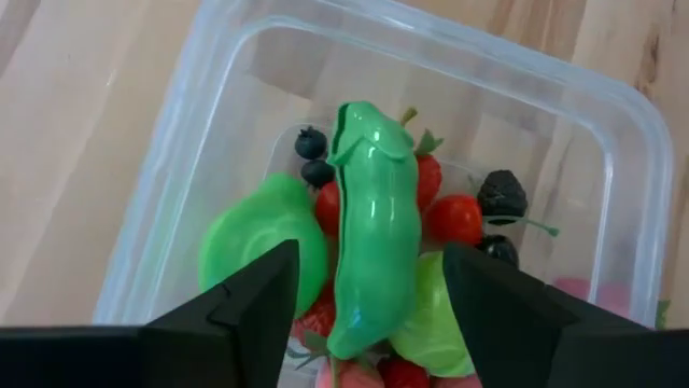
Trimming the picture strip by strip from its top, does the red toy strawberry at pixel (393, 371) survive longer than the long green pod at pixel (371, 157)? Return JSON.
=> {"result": "yes"}
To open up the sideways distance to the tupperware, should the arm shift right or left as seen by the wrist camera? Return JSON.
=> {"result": "right"}
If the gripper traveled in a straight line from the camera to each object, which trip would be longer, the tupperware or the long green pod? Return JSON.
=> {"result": "the tupperware"}
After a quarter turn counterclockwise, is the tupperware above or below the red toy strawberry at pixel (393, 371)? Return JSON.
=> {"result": "below"}
